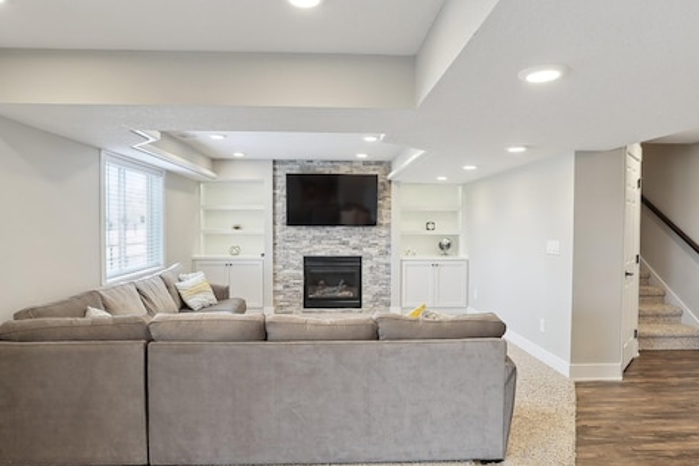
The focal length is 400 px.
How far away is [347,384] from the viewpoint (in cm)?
232

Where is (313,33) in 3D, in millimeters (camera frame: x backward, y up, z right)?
(-2116, 1029, -190)

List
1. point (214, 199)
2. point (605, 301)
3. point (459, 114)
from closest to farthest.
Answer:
point (459, 114) → point (605, 301) → point (214, 199)

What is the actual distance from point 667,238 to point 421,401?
463cm

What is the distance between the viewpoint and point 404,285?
649 centimetres

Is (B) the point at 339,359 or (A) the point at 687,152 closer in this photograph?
(B) the point at 339,359

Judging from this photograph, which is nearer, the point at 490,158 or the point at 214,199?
the point at 490,158

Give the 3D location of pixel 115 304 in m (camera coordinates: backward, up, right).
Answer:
(-3.39, -0.61, -2.00)

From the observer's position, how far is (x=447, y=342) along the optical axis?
239 centimetres

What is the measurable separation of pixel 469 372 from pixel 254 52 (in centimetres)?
225

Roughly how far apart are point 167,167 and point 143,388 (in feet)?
11.4

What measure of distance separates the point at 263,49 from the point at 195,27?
0.39 meters

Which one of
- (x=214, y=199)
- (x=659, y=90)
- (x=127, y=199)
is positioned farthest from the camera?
(x=214, y=199)

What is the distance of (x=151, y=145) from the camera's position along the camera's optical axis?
3.92m

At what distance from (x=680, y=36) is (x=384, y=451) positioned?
239 centimetres

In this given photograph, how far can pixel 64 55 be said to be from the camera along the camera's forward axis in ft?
7.58

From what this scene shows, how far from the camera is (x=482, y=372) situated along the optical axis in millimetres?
2384

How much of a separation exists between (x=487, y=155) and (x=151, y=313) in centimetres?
363

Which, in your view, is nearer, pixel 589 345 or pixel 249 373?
pixel 249 373

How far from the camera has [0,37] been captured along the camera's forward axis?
2149 millimetres

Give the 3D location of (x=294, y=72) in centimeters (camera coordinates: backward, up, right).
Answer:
(-238, 93, -33)

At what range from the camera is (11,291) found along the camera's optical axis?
260 cm

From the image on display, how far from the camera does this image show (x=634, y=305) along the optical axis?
4.26 m
